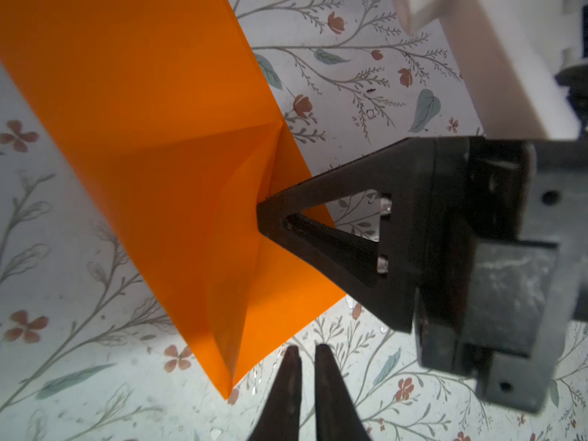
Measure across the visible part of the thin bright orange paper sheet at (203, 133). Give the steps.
Physical size ≈ 9.8 cm
Endpoints: (97, 204), (269, 90)
Apparent size = sqrt((269 - 97)^2 + (204 - 90)^2) = 206 px
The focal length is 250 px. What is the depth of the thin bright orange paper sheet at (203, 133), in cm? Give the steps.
Depth = focal length * physical size / apparent size = 250 * 9.8 / 206 = 11.9 cm
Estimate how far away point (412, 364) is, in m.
0.172
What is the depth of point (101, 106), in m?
0.111
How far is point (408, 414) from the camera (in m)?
0.171
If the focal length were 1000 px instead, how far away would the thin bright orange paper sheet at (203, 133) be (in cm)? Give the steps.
Depth = focal length * physical size / apparent size = 1000 * 9.8 / 206 = 47.6 cm
